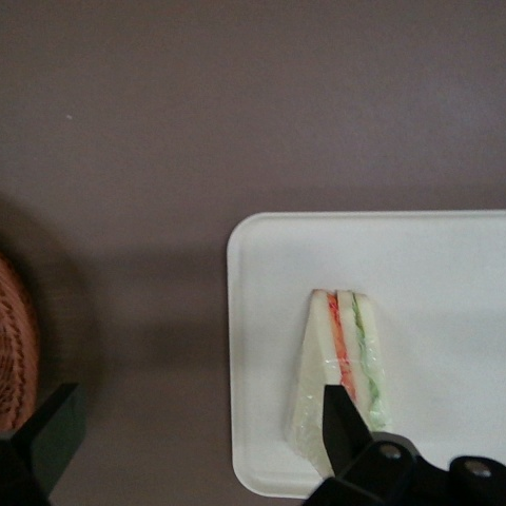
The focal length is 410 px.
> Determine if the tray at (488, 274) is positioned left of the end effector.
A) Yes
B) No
B
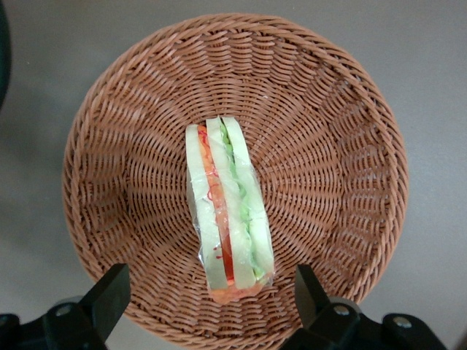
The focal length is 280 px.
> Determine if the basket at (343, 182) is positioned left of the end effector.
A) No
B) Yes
A
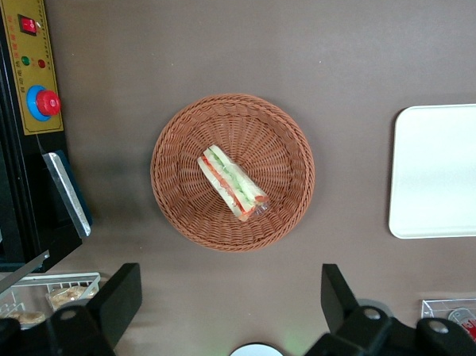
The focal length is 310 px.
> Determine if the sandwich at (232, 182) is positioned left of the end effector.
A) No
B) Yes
B
